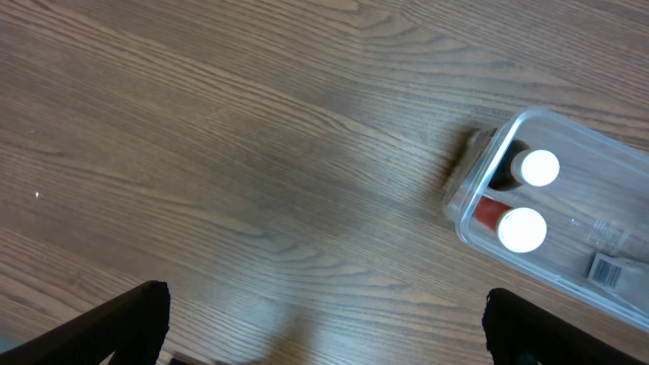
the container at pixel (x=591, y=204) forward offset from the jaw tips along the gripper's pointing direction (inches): 10.1
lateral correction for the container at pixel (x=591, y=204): right
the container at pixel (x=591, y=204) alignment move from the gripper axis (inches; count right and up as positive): [12.1, -4.5]
